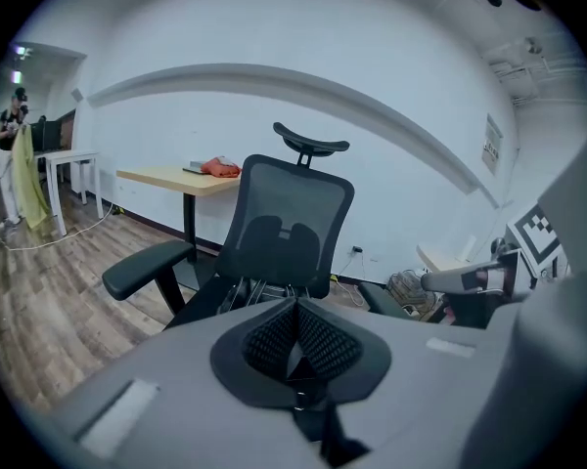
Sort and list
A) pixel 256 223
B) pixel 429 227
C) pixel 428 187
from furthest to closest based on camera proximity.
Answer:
pixel 429 227 → pixel 428 187 → pixel 256 223

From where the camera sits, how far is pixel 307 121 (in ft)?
2.735

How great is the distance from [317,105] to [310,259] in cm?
99.1

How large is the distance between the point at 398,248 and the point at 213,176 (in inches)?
61.21

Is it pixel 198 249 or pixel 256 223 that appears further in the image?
pixel 198 249

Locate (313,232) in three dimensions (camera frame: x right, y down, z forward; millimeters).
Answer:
(82, -10, 600)

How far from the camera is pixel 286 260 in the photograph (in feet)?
1.880

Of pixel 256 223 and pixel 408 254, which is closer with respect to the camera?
pixel 256 223

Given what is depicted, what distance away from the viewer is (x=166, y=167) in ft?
2.115

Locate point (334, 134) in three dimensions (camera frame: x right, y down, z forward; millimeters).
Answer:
(275, -679, 862)

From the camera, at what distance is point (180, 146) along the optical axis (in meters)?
0.885

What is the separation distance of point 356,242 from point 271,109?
1201 millimetres

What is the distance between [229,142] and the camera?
892 mm

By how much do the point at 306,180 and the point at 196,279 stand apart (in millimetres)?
952

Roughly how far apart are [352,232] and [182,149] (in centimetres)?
152.3

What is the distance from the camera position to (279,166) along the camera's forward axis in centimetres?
64.1

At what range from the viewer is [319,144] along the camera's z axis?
574mm

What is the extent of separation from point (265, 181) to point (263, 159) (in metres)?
0.117

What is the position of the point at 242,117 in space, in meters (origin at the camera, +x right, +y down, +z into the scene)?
(-0.357, -0.805, 0.824)

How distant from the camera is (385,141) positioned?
0.853m

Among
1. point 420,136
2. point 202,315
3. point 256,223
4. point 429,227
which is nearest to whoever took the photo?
point 202,315

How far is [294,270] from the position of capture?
0.573 m

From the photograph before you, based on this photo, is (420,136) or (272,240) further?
(420,136)
